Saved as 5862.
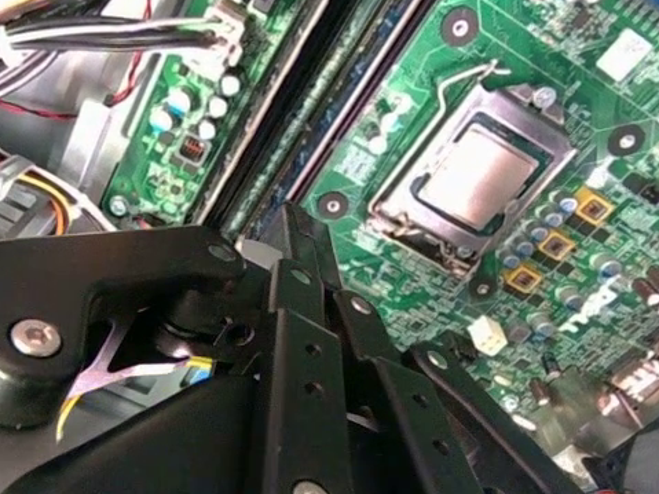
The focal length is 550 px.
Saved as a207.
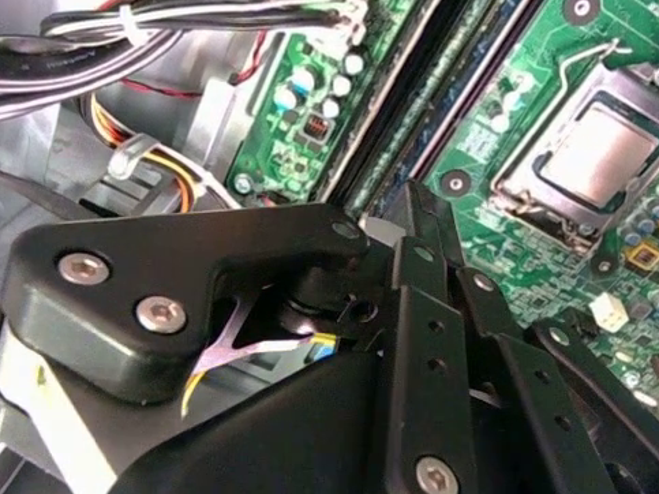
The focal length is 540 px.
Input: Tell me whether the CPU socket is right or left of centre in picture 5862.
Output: right
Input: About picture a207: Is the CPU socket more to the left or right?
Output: right
